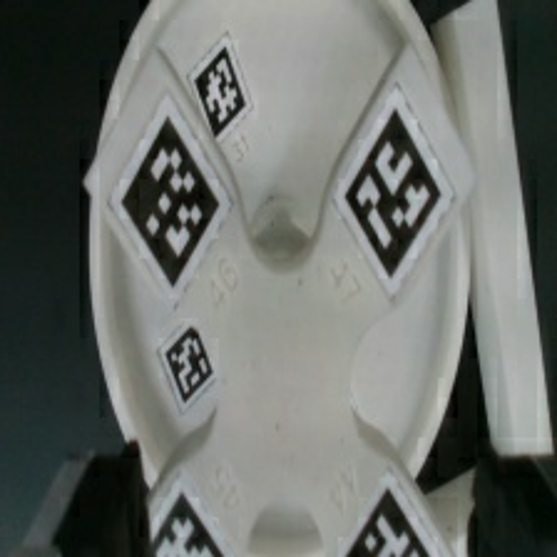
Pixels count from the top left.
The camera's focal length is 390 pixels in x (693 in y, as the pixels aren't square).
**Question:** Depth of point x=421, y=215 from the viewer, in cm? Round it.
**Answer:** Maybe 11 cm.

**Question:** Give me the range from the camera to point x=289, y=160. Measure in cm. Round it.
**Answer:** The camera is 22 cm from point x=289, y=160.

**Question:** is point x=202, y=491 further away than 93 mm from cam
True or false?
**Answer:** true

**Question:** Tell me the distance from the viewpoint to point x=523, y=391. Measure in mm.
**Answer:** 205 mm, roughly.

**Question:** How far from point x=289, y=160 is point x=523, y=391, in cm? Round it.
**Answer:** It comes to 14 cm.

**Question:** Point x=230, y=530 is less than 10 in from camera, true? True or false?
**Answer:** true

